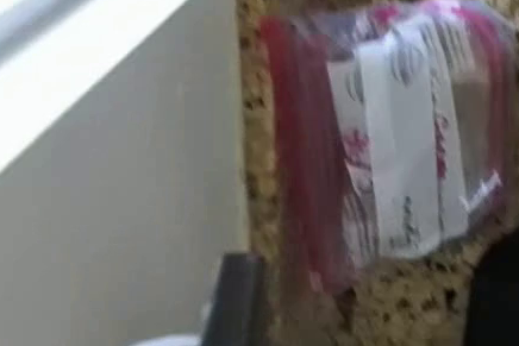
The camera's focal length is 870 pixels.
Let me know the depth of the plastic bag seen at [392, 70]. 52.8 cm.
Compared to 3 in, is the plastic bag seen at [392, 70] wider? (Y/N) Y.
